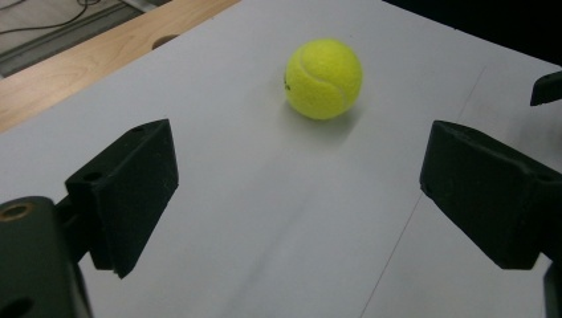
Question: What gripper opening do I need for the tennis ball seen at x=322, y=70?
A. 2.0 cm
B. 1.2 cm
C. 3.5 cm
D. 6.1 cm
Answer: D

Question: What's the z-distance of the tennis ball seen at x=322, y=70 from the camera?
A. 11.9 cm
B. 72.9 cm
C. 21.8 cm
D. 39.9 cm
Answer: C

